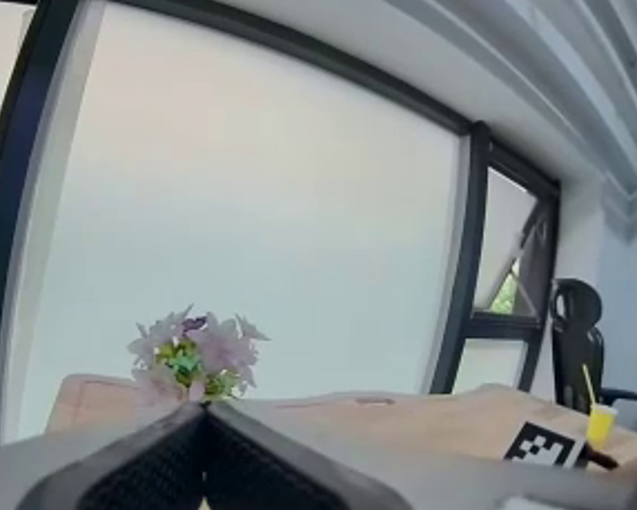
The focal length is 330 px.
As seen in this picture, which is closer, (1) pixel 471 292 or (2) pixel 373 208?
(2) pixel 373 208

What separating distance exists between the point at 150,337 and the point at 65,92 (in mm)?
798

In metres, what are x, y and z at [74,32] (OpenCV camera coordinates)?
(-0.639, -0.647, 0.666)

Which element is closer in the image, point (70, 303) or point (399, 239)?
point (70, 303)

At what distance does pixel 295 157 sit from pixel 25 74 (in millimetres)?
838

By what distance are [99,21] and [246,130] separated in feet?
1.89

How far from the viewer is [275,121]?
3.461ft

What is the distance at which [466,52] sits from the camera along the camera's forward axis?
1.05 m

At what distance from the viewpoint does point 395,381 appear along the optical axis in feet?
4.70

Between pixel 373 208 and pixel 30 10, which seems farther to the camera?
pixel 373 208

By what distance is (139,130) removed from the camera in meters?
0.83

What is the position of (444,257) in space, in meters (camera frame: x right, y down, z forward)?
(0.556, 0.011, 1.533)

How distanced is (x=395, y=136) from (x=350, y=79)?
289 millimetres

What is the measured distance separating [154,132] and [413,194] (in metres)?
1.01

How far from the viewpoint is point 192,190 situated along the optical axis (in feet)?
3.03

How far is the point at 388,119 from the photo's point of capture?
1.32m

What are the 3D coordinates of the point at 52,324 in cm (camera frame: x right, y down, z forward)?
(-72.0, 20.5, 72.7)

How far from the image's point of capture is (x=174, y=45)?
0.86m

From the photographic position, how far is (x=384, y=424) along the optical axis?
691 mm

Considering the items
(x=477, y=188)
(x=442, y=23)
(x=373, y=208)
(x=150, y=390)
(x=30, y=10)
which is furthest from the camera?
(x=477, y=188)

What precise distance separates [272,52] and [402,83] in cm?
53.1

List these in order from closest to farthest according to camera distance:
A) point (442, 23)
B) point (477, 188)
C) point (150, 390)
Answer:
1. point (150, 390)
2. point (442, 23)
3. point (477, 188)

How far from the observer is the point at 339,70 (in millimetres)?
1148
